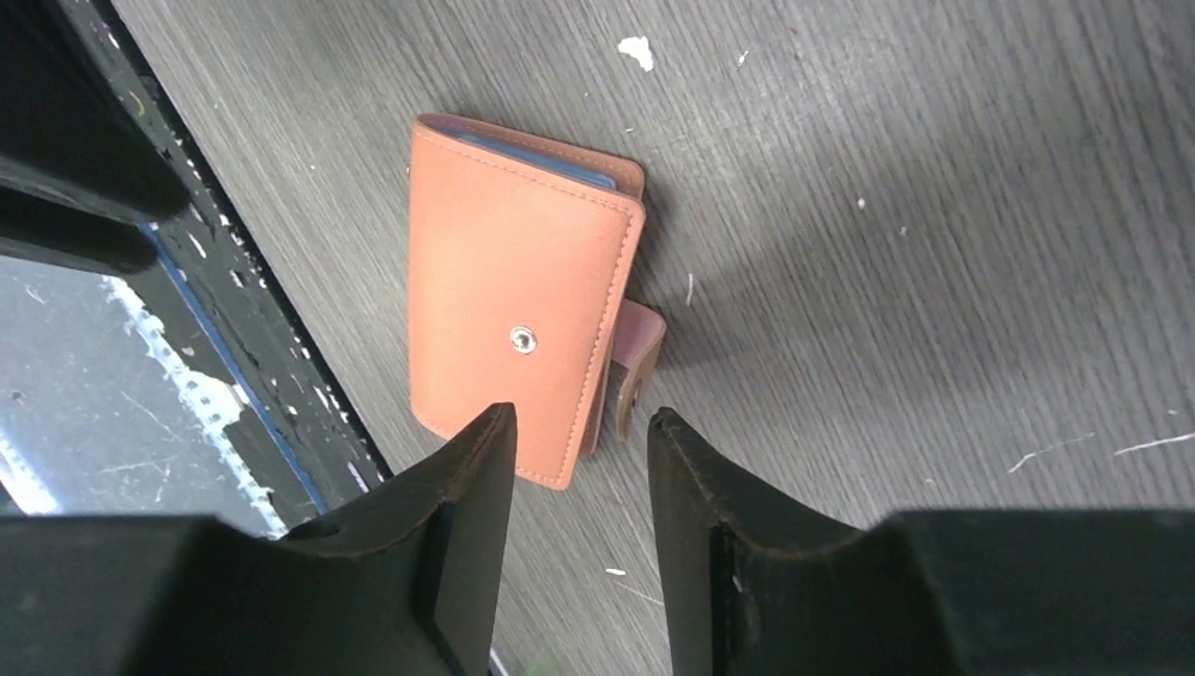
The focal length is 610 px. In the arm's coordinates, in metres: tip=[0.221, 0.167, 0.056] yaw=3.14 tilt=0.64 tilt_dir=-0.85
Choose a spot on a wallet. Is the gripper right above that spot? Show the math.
Wallet: pixel (524, 323)
Where the gripper would land: (638, 358)
Error right in the picture ≈ -0.033 m
Error up in the picture ≈ 0.009 m
Picture right, in the arm's axes = (cos(yaw), sin(yaw)) = (cos(3.14), sin(3.14)) = (-1.000, 0.002)
Picture up, in the arm's axes = (-sin(yaw), cos(yaw)) = (-0.002, -1.000)
Move = error right × picture right + error up × picture up = -0.033 × (-1.000, 0.002) + 0.009 × (-0.002, -1.000) = (0.033, -0.009) m
Goal = tip + move = (0.221, 0.167) + (0.033, -0.009) = (0.254, 0.158) m
Length of the move = √(0.033² + (-0.009)²) = 0.034 m
Lined up (within 0.02 m)? 0.034 ≥ 0.02, so no
